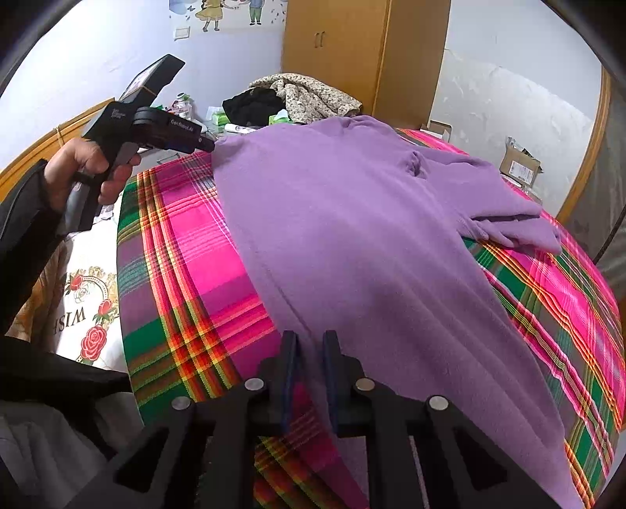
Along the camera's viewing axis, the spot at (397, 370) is 4 inches out.
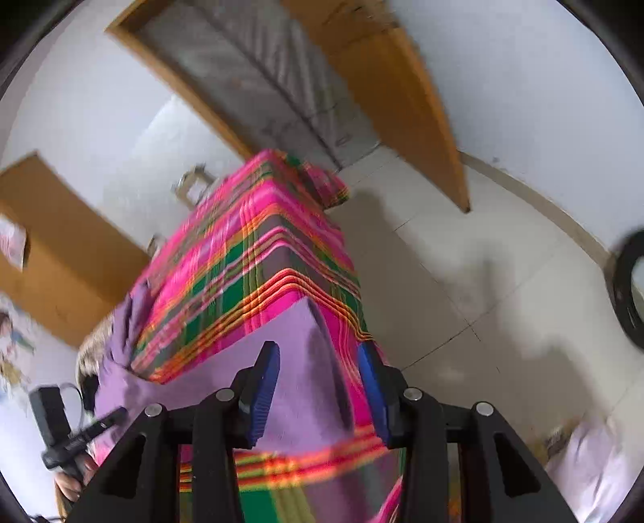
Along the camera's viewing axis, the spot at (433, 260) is 35 inches out.
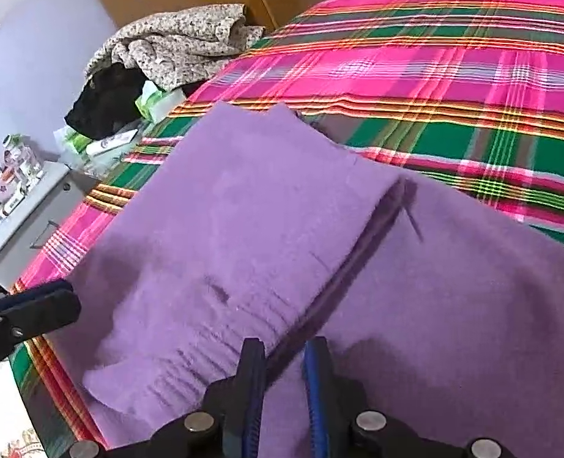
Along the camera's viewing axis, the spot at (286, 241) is 7 inches out.
